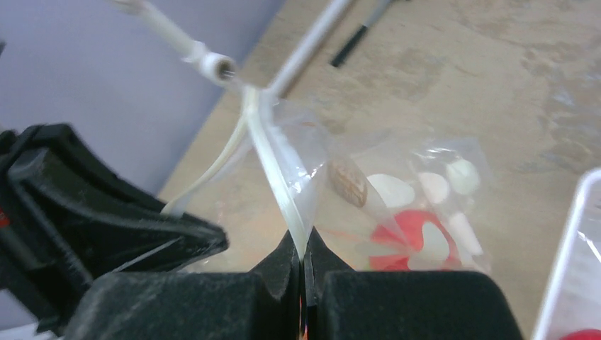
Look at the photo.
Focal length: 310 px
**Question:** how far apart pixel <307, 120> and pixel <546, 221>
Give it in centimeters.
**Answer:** 33.5 cm

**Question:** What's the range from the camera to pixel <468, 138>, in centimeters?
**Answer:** 37.1 cm

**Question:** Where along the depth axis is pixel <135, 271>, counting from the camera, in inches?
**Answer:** 7.4 in

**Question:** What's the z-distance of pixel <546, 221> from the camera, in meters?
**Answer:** 0.306 m

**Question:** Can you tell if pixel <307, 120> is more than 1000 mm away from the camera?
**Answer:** No

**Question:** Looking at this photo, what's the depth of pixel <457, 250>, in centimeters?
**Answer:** 33.2 cm

